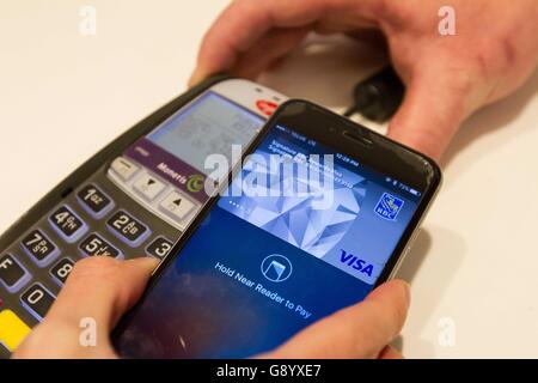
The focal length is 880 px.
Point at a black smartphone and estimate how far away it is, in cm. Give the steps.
Position in the image: (283, 239)
Opposite edges: (128, 357), (403, 146)
Apparent size = sqrt((403 - 128)^2 + (357 - 146)^2) = 347 px
Physical size ≈ 12.2 cm
Distance = focal length * physical size / apparent size = 880 * 12.2 / 347 = 30.9 cm
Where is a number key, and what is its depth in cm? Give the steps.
Position in the image: (128, 229)
Opposite edges: (110, 218), (145, 238)
Apparent size = sqrt((145 - 110)^2 + (238 - 218)^2) = 40 px
Physical size ≈ 1.5 cm
Distance = focal length * physical size / apparent size = 880 * 1.5 / 40 = 33.0 cm
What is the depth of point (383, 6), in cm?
38.6
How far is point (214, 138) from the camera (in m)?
0.358
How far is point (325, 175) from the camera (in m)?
0.324
